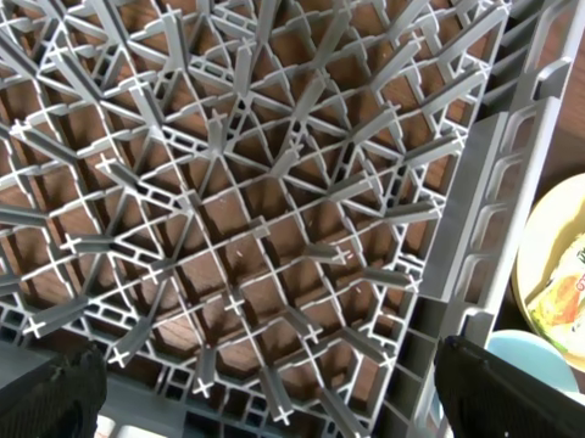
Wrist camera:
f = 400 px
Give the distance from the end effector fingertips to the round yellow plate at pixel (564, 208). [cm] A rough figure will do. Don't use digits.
Forty centimetres

